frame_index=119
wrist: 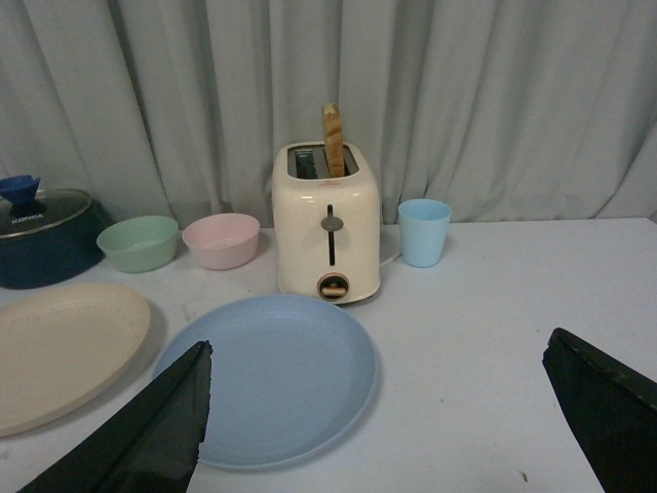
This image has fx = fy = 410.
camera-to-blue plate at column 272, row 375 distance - 43.0 cm
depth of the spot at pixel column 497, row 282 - 57.6 cm
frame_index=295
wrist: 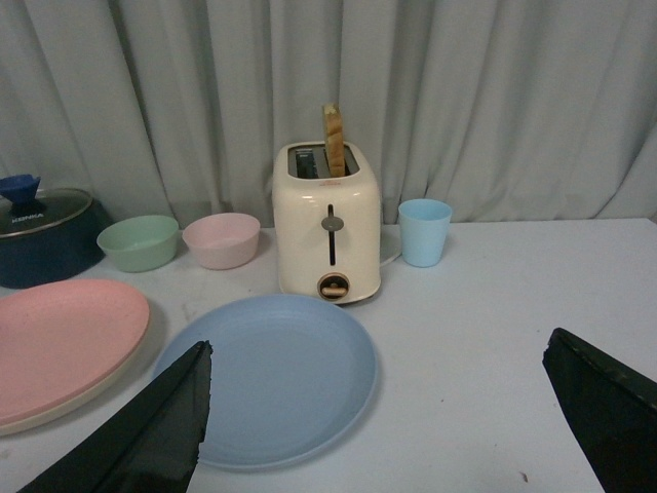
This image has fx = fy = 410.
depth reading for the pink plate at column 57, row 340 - 48.2 cm
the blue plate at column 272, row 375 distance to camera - 43.0 cm
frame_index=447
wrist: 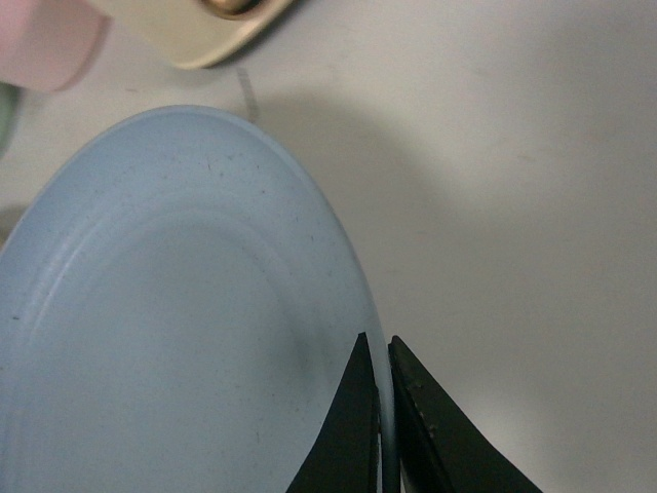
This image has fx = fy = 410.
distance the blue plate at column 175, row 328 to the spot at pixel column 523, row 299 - 12.2 cm
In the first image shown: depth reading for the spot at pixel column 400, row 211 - 59.8 cm
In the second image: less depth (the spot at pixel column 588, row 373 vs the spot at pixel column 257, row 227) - the spot at pixel column 588, row 373
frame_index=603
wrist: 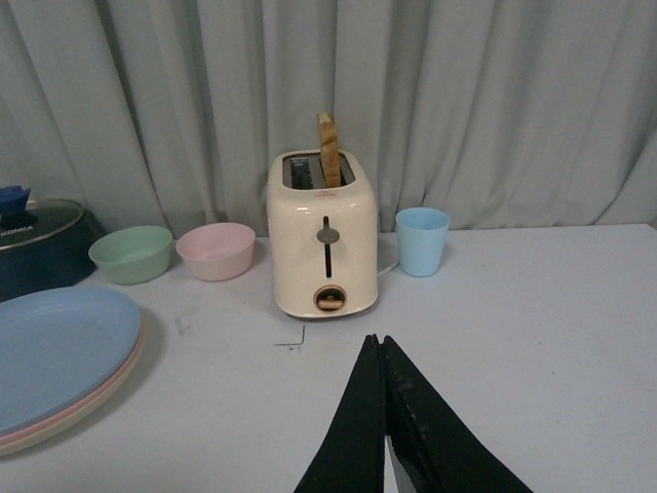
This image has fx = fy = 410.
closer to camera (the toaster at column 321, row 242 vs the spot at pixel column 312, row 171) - the toaster at column 321, row 242
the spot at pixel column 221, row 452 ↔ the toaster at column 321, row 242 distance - 22.0 cm
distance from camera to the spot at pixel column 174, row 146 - 61.9 cm
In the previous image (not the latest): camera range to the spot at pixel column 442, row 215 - 14.1 cm
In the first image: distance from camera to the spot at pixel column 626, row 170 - 67.7 cm
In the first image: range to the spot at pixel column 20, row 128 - 61.5 cm
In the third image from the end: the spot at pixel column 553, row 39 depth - 55.6 cm
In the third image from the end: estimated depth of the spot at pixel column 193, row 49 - 55.2 cm
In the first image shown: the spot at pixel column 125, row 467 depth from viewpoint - 6.5 cm
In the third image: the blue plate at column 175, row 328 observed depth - 15.3 cm
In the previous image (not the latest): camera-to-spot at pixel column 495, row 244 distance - 13.3 cm
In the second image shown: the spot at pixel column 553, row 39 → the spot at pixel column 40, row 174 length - 79.8 cm
